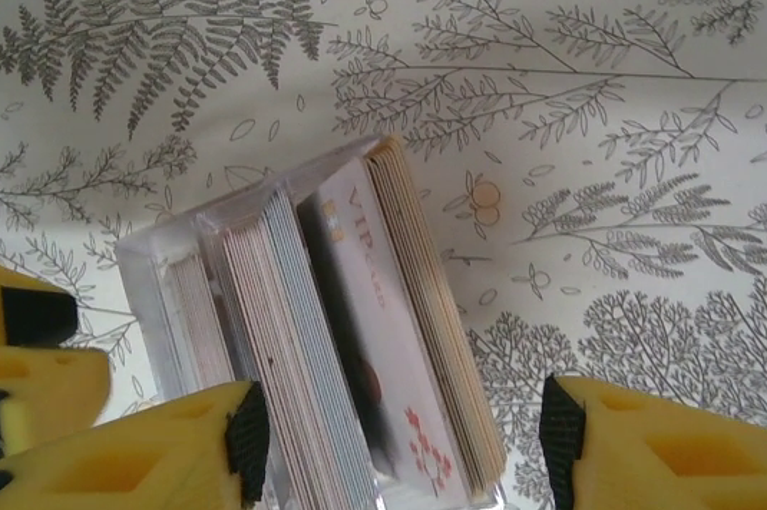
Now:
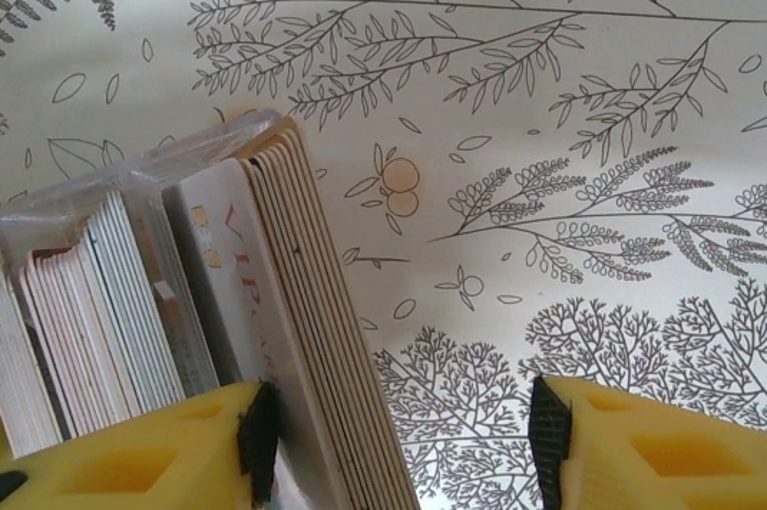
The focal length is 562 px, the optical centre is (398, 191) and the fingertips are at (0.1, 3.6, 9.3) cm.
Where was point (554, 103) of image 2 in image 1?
[602, 141]
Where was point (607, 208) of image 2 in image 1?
[645, 220]
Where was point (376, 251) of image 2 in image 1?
[466, 252]
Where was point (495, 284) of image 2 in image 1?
[559, 278]
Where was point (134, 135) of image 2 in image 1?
[287, 163]
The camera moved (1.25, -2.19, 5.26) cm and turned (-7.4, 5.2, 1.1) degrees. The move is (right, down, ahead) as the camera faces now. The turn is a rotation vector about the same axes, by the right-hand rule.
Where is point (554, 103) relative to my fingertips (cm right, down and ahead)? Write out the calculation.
Same point in image 1: (602, 141)
Lens distortion: small
Without the rotation = (602, 141) rotated by (7.4, -5.2, -1.1) degrees = (548, 66)
Parallax in y = 66 − 103 = -37 px
Pixels from centre = 66 − 191 = -125 px
Depth = (focal length × move down − pixels from centre × move ahead) ÷ parallax = (562 × (-2.19) − (-125) × 5.26) ÷ (-37) = (-1230.78 − (-657.5)) ÷ (-37) = -573.28 ÷ (-37) = 15.5 cm
Right of the camera = (x − centre x) × depth ÷ focal length = (554 − 398) × 15.5 ÷ 562 = 4.3 cm
Down from the camera = (y − centre y) × depth ÷ focal length = (103 − 191) × 15.5 ÷ 562 = -2.4 cm
From the fingertips = (right, down, depth) − fingertips = (4.3, -2.4, 15.5) − (0.1, 3.6, 9.3) = (4.2, -6.0, 6.2) cm
Would the fingertips close on that exact spot? no
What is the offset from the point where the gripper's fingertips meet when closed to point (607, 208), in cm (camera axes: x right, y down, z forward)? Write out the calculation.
Same point in image 1: (645, 220)
Lens distortion: small
Without the rotation = (645, 220) rotated by (7.4, -5.2, -1.1) degrees = (587, 143)
Parallax in y = 143 − 208 = -65 px
Pixels from centre = 143 − 191 = -48 px
Depth = (focal length × move down − pixels from centre × move ahead) ÷ parallax = (562 × (-2.19) − (-48) × 5.26) ÷ (-65) = (-1230.78 − (-252.48)) ÷ (-65) = -978.3 ÷ (-65) = 15.1 cm
Right of the camera = (x − centre x) × depth ÷ focal length = (607 − 398) × 15.1 ÷ 562 = 5.6 cm
Down from the camera = (y − centre y) × depth ÷ focal length = (208 − 191) × 15.1 ÷ 562 = 0.5 cm
From the fingertips = (right, down, depth) − fingertips = (5.6, 0.5, 15.1) − (0.1, 3.6, 9.3) = (5.5, -3.1, 5.8) cm
Would the fingertips close on that exact spot? no
